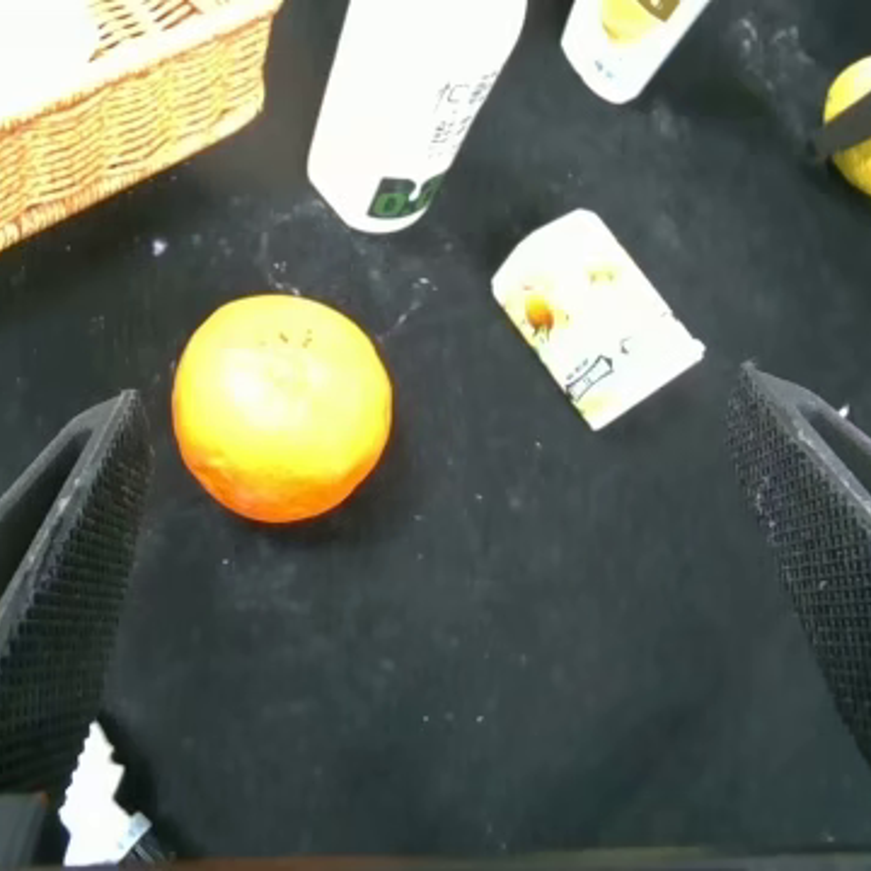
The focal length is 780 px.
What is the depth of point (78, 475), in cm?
9.8
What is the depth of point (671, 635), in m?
0.311
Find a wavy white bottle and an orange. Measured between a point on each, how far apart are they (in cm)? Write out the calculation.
Wavy white bottle: at (424, 49), depth: about 25.7 cm
Orange: at (279, 376), depth: about 23.2 cm
Gap in the image plane: about 11.9 cm
Depth gap = 25.7 - 23.2 = 2.5 cm
Distance = sqrt(gap in the image plane^2 + depth gap^2) = sqrt(11.9^2 + 2.5^2) = 12.2 cm
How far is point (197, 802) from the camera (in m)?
0.248
